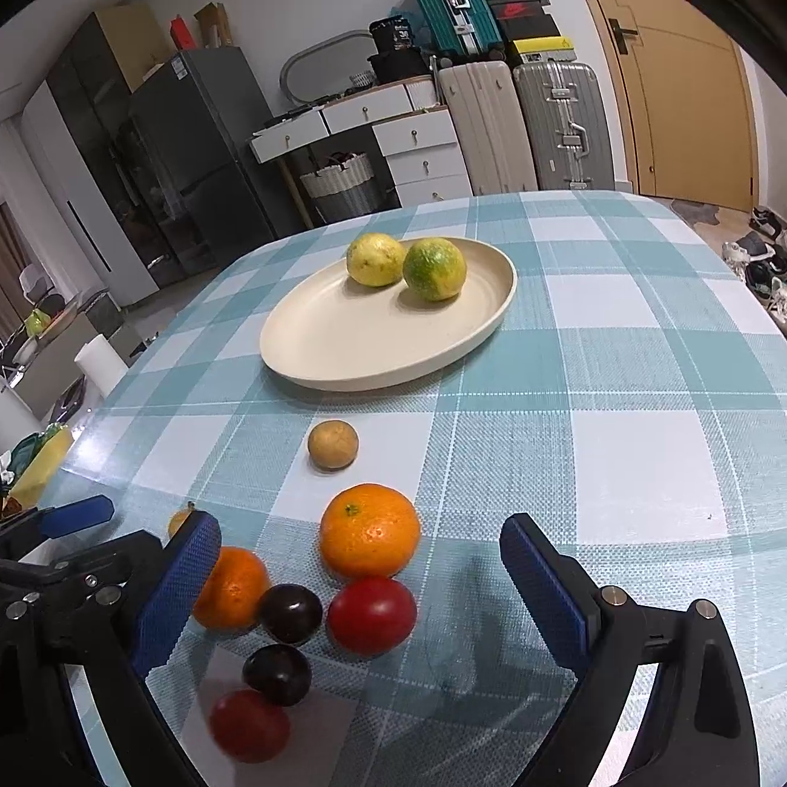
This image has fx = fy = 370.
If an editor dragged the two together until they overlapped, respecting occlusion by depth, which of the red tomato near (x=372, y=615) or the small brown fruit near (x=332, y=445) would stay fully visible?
the red tomato

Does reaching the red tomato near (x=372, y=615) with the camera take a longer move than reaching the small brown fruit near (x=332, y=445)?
no

